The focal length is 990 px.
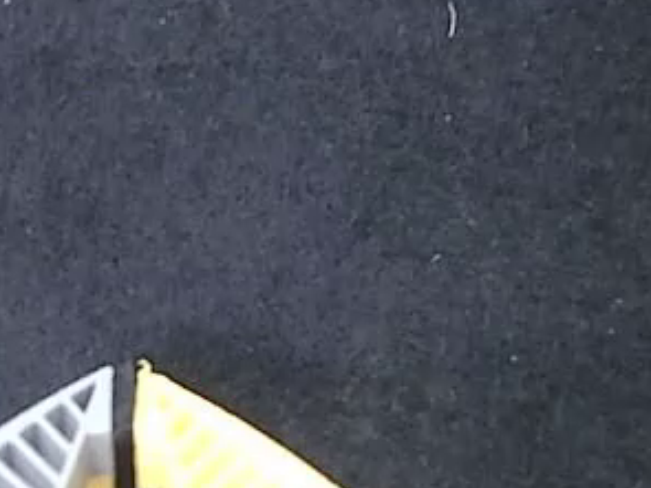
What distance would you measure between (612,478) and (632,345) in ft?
0.060

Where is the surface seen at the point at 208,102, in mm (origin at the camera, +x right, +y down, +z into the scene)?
(-16, -20, 138)

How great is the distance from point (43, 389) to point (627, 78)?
0.093 m

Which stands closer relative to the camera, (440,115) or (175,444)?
(175,444)

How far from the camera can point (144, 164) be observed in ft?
0.446

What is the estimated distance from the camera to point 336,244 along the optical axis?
13.9cm

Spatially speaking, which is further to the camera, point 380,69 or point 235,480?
point 380,69

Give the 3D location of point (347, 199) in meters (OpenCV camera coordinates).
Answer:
(0.003, -0.006, 0.140)

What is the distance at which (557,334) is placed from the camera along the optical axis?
0.467 feet

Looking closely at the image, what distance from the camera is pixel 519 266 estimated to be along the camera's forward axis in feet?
0.468

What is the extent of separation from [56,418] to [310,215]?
46 millimetres

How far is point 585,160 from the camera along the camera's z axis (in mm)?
146

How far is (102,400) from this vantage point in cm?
11.5

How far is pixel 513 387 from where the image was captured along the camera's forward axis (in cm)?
14.1

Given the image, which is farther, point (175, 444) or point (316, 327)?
point (316, 327)

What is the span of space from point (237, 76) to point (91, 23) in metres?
0.022

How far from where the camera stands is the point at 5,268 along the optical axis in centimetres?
13.1

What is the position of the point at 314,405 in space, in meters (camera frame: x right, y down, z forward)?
(-0.002, 0.022, 0.136)

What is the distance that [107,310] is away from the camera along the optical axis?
0.133m

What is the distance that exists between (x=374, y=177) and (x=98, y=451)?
55 millimetres
